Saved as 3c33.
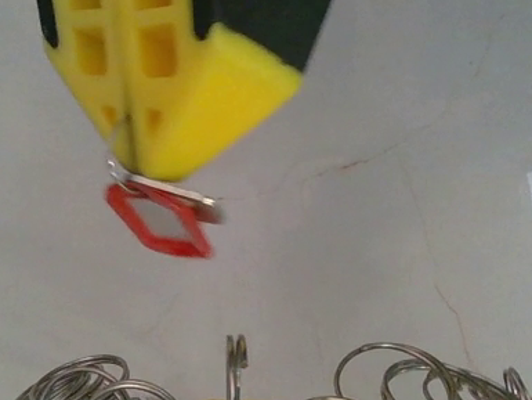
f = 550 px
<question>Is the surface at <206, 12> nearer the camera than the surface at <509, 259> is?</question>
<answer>yes</answer>
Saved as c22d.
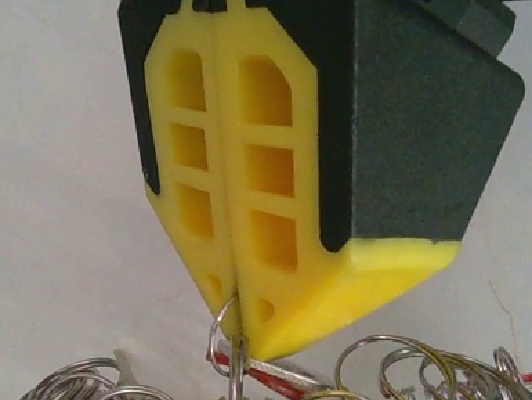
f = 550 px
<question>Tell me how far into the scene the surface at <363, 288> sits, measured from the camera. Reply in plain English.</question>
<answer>The surface at <363, 288> has a depth from the camera of 86 mm.</answer>
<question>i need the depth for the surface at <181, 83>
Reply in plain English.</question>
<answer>By my estimate, the surface at <181, 83> is 96 mm from the camera.</answer>
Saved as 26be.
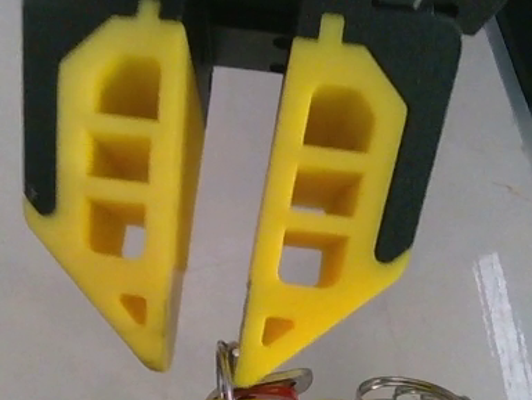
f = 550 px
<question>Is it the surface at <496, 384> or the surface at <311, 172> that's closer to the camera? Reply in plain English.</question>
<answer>The nearer to the camera, of the surface at <496, 384> and the surface at <311, 172>, is the surface at <311, 172>.</answer>
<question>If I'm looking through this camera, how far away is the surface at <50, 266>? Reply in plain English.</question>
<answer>Along the camera's viewing axis, the surface at <50, 266> is 292 mm out.</answer>
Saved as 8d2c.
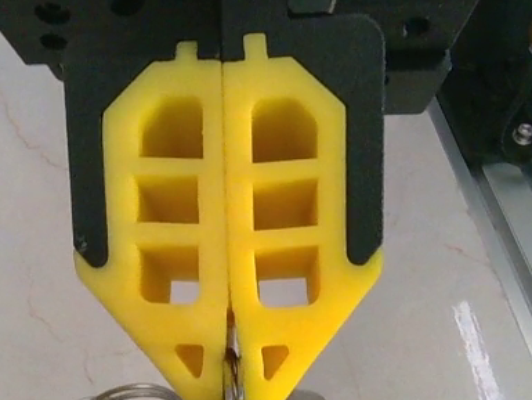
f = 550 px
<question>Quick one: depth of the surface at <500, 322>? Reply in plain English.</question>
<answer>In this image, the depth of the surface at <500, 322> is roughly 281 mm.</answer>
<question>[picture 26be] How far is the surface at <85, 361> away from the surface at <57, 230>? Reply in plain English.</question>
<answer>From the surface at <85, 361> to the surface at <57, 230> it is 195 mm.</answer>
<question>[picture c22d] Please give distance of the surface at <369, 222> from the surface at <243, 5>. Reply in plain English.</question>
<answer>The distance separating the surface at <369, 222> and the surface at <243, 5> is roughly 35 mm.</answer>
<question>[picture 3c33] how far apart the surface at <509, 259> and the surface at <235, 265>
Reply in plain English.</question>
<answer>The estimated distance from the surface at <235, 265> to the surface at <509, 259> is 134 mm.</answer>
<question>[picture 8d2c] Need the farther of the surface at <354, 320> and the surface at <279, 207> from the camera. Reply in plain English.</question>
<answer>Of the surface at <354, 320> and the surface at <279, 207>, the more distant from the viewpoint is the surface at <354, 320>.</answer>
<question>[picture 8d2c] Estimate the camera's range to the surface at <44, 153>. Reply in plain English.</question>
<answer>Looking through the camera, the surface at <44, 153> is about 386 mm away.</answer>
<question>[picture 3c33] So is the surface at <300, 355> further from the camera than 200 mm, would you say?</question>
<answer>yes</answer>
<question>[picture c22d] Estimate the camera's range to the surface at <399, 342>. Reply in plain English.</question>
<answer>The z-distance from the camera to the surface at <399, 342> is 244 mm.</answer>
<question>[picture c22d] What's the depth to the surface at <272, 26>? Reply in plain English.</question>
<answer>The camera is separated from the surface at <272, 26> by 75 mm.</answer>
